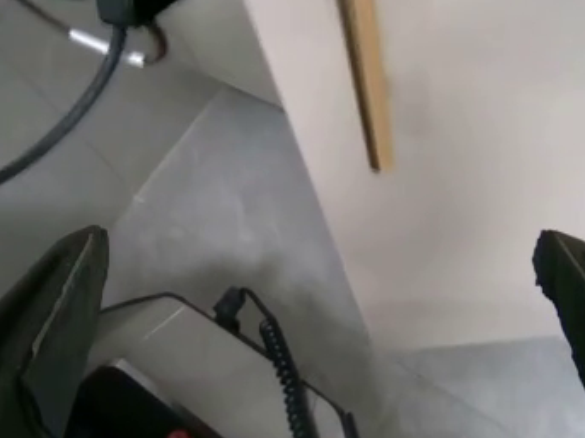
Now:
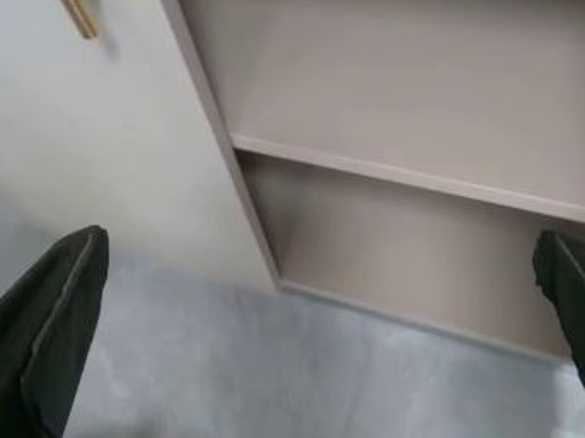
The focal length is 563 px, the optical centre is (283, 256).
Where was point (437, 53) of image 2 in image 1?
out of view
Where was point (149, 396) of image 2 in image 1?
[272, 244]
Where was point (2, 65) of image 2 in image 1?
out of view
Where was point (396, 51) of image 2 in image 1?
out of view
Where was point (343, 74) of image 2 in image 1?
out of view
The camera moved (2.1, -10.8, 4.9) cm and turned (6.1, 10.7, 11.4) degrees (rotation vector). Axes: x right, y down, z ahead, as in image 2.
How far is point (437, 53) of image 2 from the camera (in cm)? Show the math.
In image 1: out of view, so can't triangulate
Depth ~ 49.0 cm
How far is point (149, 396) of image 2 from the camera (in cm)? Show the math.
In image 1: (272, 244)
Lens distortion: small
Corrected for the turn = (272, 244) rotated by (-6.1, -10.7, -11.4) degrees = (169, 317)
Parallax in y = 317 - 396 = -79 px
Pixels from centre = 317 - 256 = 61 px
Depth = (focal length * move down - pixels from centre * move ahead) / parallax = (563 * (-10.8) - 61 * 4.9) / (-79) = (-6080.4 - 298.9) / (-79) = -6379.3 / (-79) = 80.8 cm
